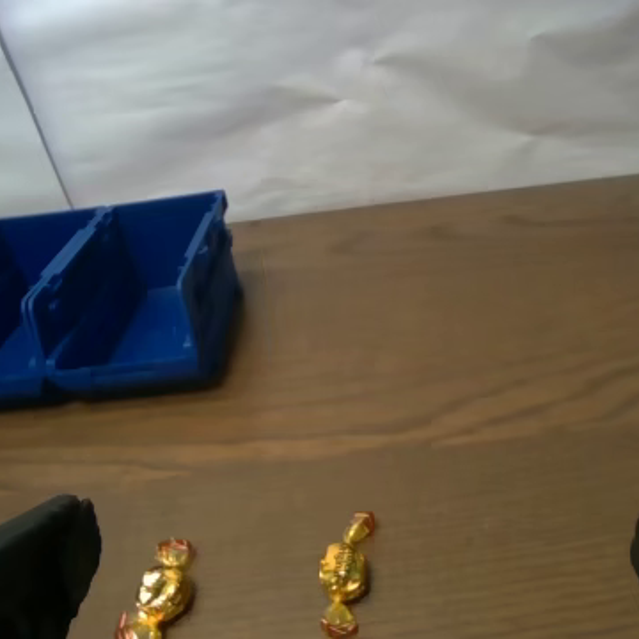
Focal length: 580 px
To centre the tray at x=38, y=355 in a zoomed-in view, which direction should the view window pan, left or right?
Answer:
left
To keep a napkin apart from the tray at x=38, y=355, which side of the photo, right or left, should it be placed on?
Answer:
right
